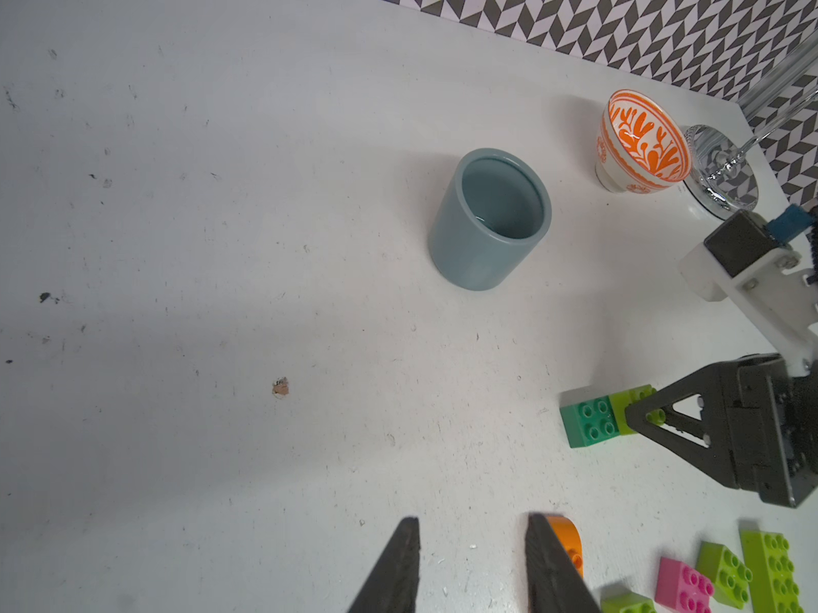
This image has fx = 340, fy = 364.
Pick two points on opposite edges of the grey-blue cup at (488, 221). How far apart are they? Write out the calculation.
True size ≈ 7.2 cm
Opposite edges: (442, 201), (536, 243)
Apparent size = sqrt((536 - 442)^2 + (243 - 201)^2) = 103 px
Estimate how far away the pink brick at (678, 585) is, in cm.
25.6
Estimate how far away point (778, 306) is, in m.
0.202
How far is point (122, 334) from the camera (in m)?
0.201
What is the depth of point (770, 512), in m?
0.340
